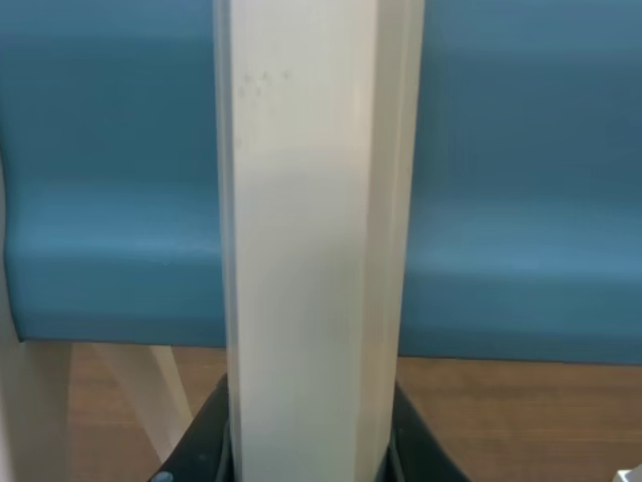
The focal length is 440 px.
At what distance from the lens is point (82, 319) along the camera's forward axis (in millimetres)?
83

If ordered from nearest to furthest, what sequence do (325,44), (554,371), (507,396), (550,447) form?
(325,44) < (550,447) < (507,396) < (554,371)

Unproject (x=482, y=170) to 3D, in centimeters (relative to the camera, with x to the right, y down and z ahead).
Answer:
(2.9, -1.3, 8.0)

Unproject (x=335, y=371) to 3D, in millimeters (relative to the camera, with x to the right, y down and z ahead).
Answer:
(2, 19, 65)

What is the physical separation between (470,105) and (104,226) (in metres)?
0.069

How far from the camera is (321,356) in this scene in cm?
6.4

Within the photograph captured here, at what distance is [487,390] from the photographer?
35.8cm

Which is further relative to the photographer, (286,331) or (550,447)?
(550,447)

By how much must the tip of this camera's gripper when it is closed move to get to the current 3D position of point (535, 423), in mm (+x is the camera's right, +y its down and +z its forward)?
(165, 106, 233)

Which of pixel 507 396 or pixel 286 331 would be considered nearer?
pixel 286 331

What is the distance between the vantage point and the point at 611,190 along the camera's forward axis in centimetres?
8.2

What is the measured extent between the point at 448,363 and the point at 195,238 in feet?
1.134

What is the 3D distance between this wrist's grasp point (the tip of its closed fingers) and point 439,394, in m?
0.285

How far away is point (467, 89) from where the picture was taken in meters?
0.076

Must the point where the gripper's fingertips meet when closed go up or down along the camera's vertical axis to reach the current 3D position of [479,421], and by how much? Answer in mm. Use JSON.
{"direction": "down", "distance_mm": 104}

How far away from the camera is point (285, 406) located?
0.066 meters

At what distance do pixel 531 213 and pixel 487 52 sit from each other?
1.17 inches

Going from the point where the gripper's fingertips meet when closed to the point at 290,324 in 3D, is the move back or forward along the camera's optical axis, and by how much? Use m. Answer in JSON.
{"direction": "back", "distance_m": 0.036}

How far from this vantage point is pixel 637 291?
85 millimetres

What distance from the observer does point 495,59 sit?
0.075m

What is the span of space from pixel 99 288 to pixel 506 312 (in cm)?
7.8

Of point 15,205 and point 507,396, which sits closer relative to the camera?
point 15,205

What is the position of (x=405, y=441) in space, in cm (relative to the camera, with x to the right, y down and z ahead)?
(1.4, 3.3, 7.2)

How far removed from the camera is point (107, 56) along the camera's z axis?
0.072 metres

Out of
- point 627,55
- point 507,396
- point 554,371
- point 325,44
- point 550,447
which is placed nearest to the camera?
point 325,44
